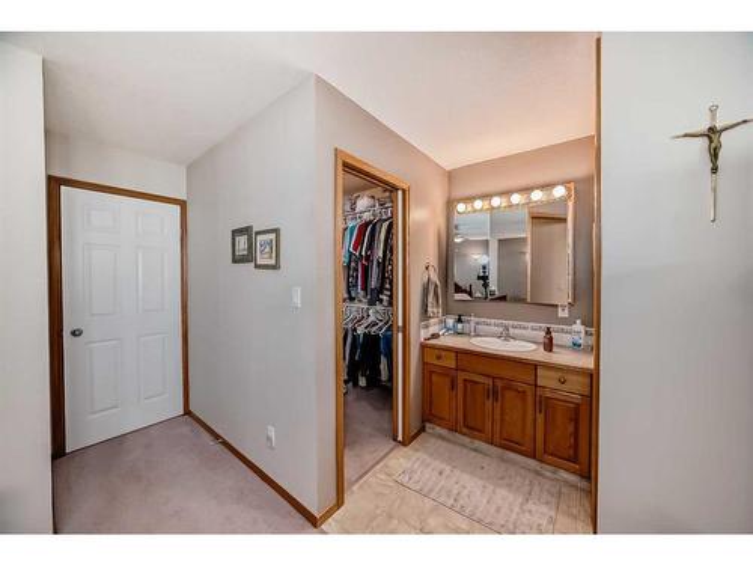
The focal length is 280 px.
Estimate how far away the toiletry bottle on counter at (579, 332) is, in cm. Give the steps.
Edges: (578, 319), (578, 348)
Actual size ≈ 21.5 cm
Size in the image = 348 - 319 = 29 px
Distance = focal length * actual size / size in the image = 280 * 21.5 / 29 = 207.6 cm
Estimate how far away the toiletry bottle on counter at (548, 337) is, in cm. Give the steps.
Edges: (548, 326), (548, 352)
Actual size ≈ 18.7 cm
Size in the image = 352 - 326 = 26 px
Distance = focal length * actual size / size in the image = 280 * 18.7 / 26 = 201.4 cm
